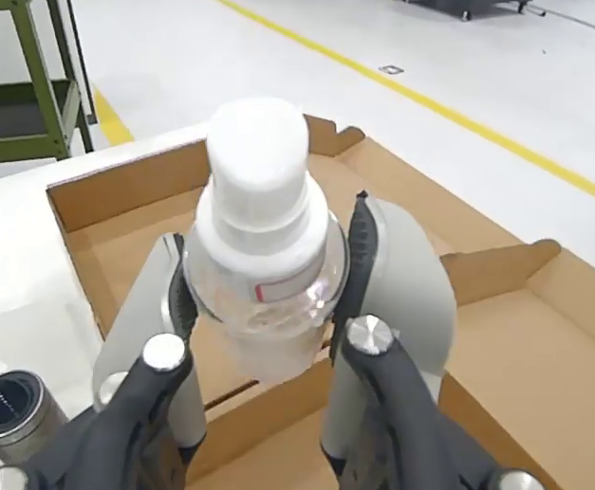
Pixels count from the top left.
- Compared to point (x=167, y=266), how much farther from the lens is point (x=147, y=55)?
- Estimated 2.33 meters.
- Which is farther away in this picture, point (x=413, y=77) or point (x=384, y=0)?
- Farther: point (x=384, y=0)
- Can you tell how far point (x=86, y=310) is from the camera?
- 0.33 meters.
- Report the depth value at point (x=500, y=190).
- That's 1.62 meters.
